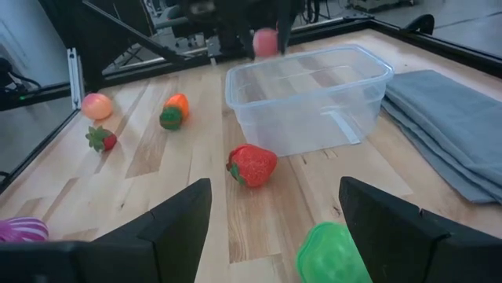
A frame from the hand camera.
How far must I push the gripper forward so the fingertips line up with the red toy strawberry at pixel column 252, row 163?
(1) 3 in
(2) 5 in
2
What direction, left or right, puts the gripper in line with the red toy strawberry at pixel column 252, row 163?
(1) left
(2) right
1
